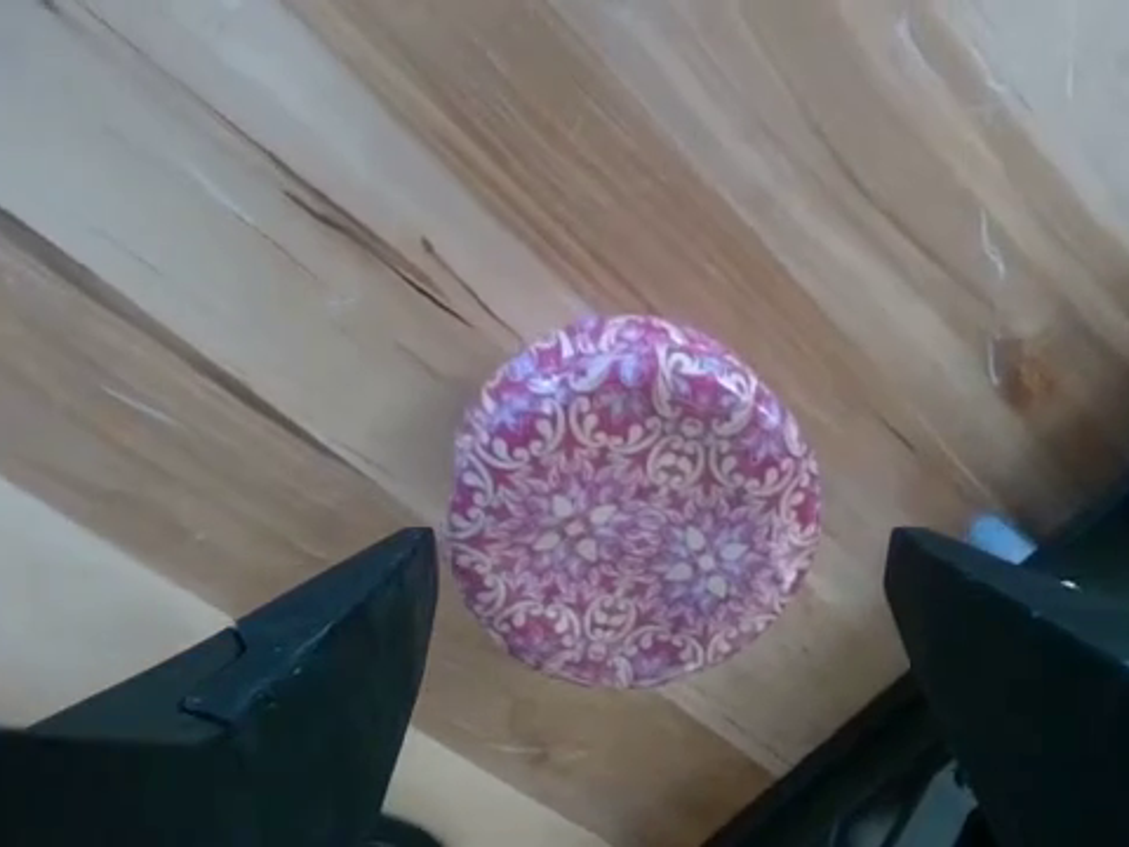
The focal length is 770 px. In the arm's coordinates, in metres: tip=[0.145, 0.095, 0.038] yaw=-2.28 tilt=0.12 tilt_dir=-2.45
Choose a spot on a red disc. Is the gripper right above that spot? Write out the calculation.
Red disc: at (633, 499)
Where the gripper would land: (658, 497)
Error right in the image ≈ -0.004 m
Error up in the image ≈ 0.000 m
Image right, in the arm's axes = (cos(yaw), sin(yaw)) = (cos(-2.28), sin(-2.28)) = (-0.651, -0.759)
Image up, in the arm's axes = (-sin(yaw), cos(yaw)) = (0.759, -0.651)
Move = error right · image right + error up · image up = -0.004 · (-0.651, -0.759) + 0.000 · (0.759, -0.651) = (0.003, 0.003) m
Goal = tip + move = (0.145, 0.095) + (0.003, 0.003) = (0.148, 0.098) m
Distance to move = √(0.003² + 0.003²) = 0.004 m
Lined up (within 0.02 m)? 0.004 < 0.02, so yes
